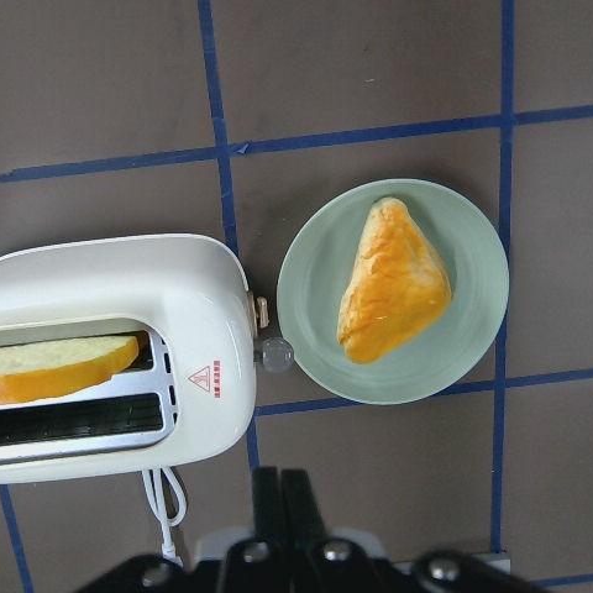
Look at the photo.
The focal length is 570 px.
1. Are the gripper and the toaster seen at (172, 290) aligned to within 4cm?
no
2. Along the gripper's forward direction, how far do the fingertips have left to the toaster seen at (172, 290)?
18.9cm
